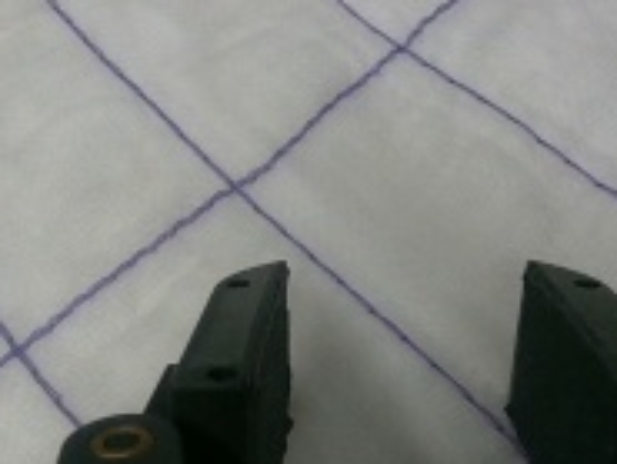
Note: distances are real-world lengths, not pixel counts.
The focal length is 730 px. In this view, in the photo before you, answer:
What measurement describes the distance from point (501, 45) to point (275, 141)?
49 millimetres

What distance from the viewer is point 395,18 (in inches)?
5.95

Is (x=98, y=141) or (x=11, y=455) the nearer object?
(x=11, y=455)

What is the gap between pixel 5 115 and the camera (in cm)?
14.9

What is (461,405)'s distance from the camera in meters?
0.111

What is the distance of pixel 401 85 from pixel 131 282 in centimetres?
6.3

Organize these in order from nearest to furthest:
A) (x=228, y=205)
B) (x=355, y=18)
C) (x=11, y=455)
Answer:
(x=11, y=455) → (x=228, y=205) → (x=355, y=18)

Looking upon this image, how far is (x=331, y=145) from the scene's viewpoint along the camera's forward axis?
13.6 cm

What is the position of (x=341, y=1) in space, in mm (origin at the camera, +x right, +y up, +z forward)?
(7, 47, 155)

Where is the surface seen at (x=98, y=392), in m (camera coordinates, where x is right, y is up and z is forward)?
(-0.033, -0.026, 0.115)

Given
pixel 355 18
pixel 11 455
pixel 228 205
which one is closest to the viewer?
pixel 11 455

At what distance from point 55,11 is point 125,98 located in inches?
1.26

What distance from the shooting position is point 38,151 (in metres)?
0.143

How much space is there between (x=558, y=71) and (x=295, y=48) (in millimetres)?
52

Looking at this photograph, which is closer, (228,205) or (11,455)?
(11,455)

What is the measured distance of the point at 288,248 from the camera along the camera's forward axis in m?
0.127

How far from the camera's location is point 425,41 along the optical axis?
0.483 feet

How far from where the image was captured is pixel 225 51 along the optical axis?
150 millimetres

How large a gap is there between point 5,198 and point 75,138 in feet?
0.057

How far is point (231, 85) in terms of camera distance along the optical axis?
0.145m

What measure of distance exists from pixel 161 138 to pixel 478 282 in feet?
0.215

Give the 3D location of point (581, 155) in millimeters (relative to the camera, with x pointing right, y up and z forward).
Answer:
(50, 14, 131)
